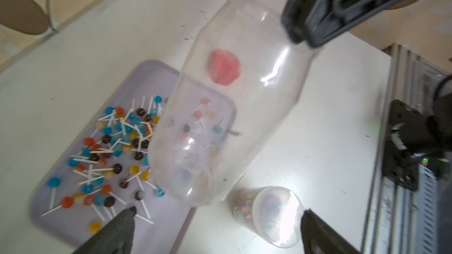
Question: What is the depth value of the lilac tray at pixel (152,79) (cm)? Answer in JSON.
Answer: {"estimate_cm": 34.3}

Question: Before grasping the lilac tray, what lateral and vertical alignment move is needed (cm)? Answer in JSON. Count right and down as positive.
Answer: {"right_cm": -13.3, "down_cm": -1.0}

